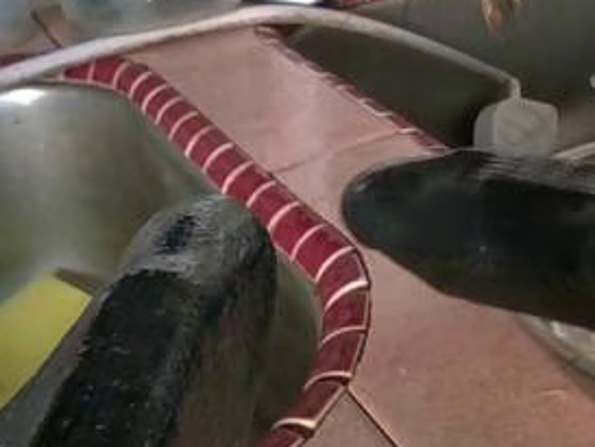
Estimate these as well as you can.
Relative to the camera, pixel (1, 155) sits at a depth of 48.5 cm.
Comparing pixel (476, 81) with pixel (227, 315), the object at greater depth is pixel (476, 81).
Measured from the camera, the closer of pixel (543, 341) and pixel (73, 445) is pixel (73, 445).
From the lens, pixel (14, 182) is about 49.4 cm away.
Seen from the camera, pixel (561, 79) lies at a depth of 66.4 cm.
